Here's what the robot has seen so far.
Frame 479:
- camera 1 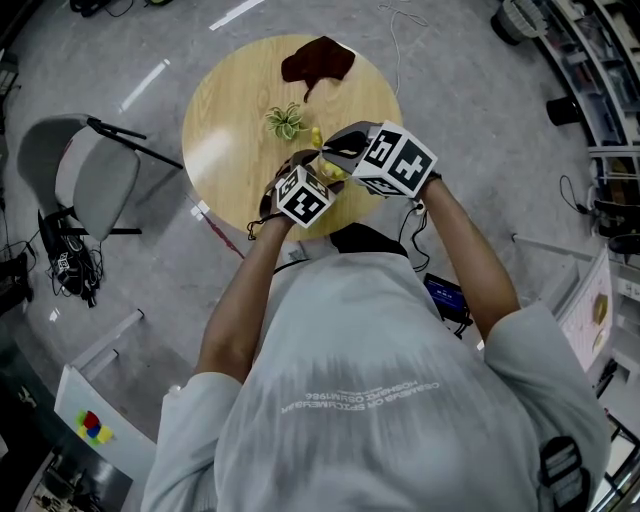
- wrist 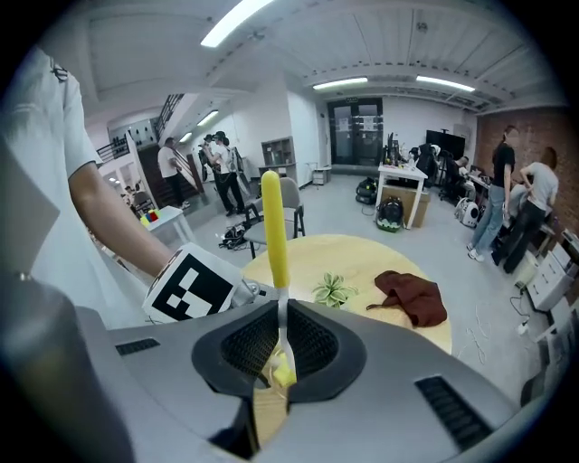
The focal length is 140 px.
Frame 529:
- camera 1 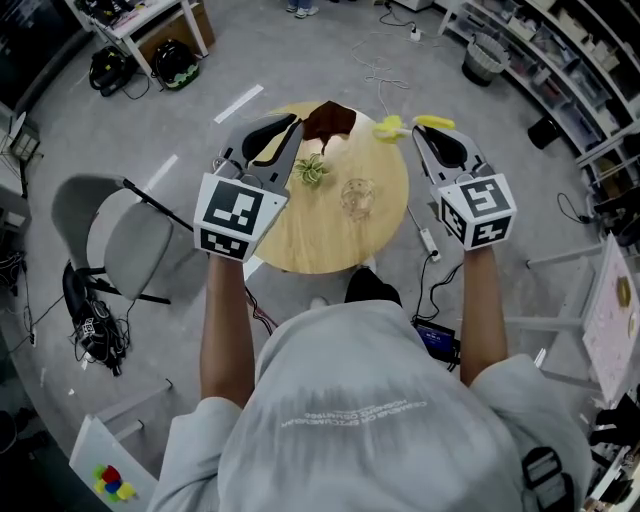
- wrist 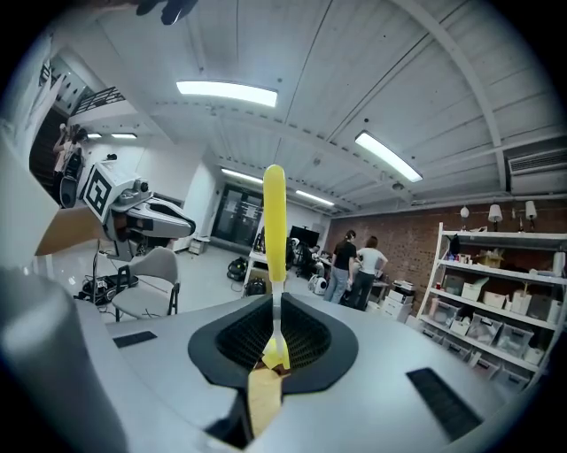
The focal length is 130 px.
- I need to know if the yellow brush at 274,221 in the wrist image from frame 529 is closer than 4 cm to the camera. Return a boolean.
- False
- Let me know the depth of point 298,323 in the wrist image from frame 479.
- Roughly 8.5 cm
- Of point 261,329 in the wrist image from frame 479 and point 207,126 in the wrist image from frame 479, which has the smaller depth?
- Point 261,329 in the wrist image from frame 479
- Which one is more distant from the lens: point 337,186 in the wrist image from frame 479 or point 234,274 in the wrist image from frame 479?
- Point 337,186 in the wrist image from frame 479
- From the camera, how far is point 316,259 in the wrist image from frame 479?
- Roughly 42.4 cm
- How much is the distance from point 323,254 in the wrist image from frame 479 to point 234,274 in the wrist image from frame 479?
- Roughly 35.8 cm
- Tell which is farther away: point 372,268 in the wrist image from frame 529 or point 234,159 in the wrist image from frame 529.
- Point 234,159 in the wrist image from frame 529
